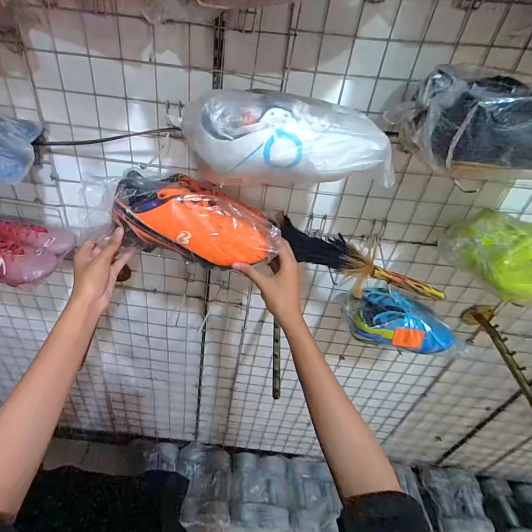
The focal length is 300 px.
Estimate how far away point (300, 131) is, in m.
0.349
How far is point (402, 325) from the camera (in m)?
0.617
